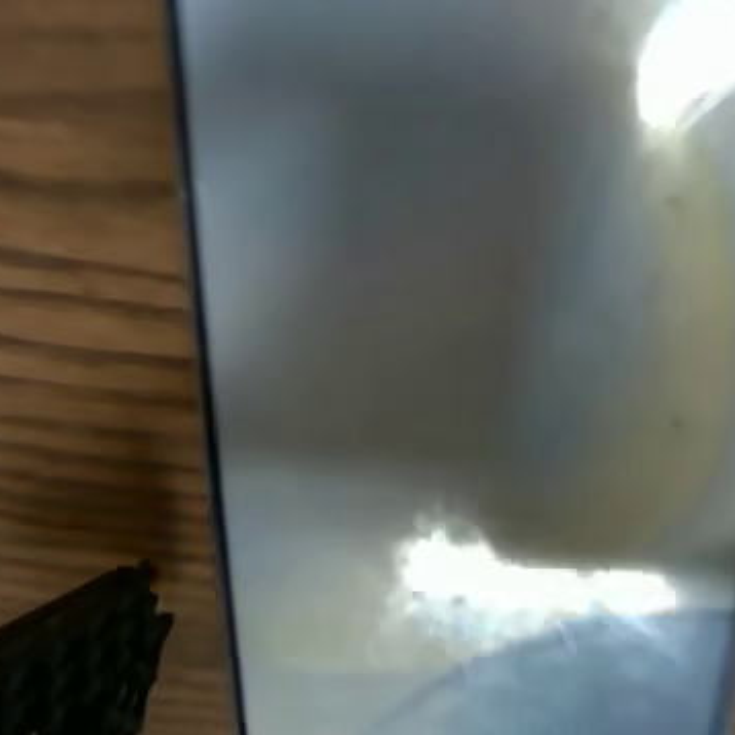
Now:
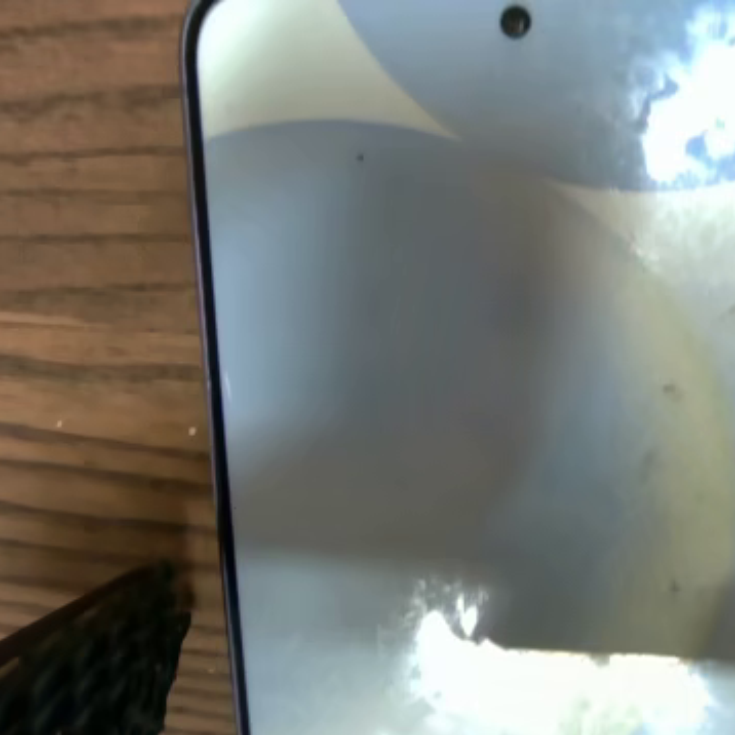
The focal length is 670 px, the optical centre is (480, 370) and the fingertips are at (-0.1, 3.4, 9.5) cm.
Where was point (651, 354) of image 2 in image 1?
[656, 161]
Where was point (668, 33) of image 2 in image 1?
out of view
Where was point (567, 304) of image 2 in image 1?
[570, 108]
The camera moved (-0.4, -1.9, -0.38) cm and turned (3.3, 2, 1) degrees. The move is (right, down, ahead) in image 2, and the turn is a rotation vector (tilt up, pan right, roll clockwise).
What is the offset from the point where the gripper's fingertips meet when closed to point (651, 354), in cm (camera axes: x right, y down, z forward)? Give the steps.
Match in image 1: (656, 161)
Lens distortion: small
Corrected for the turn = (656, 161) rotated by (-3.3, -2, -1) degrees = (625, 201)
Parallax in y = 201 − 354 = -153 px
Pixels from centre = 201 − 370 = -169 px
Depth = (focal length × move down − pixels from centre × move ahead) / parallax = (670 × (-1.9) − (-169) × (-0.38)) / (-153) = (-1273 − 64.22) / (-153) = -1337.22 / (-153) = 8.7 cm
Right of the camera = (x − centre x) × depth / focal length = (651 − 480) × 8.7 / 670 = 2.2 cm
Down from the camera = (y − centre y) × depth / focal length = (354 − 370) × 8.7 / 670 = -0.2 cm
From the fingertips = (right, down, depth) − fingertips = (2.2, -0.2, 8.7) − (-0.1, 3.4, 9.5) = (2.3, -3.6, -0.8) cm
If I closed now, would that point be between the fingertips? no
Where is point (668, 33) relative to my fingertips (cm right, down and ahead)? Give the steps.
Match in image 1: out of view, so can't triangulate
Depth by eye ≈ 7.9 cm
Right of the camera = (x − centre x) × depth / focal length = (668 − 480) × 7.9 / 670 = 2.2 cm
Down from the camera = (y − centre y) × depth / focal length = (33 − 370) × 7.9 / 670 = -4.0 cm
From the fingertips = (right, down, depth) − fingertips = (2.2, -4.0, 7.9) − (-0.1, 3.4, 9.5) = (2.3, -7.4, -1.6) cm
If I closed now, would that point be between the fingertips? no
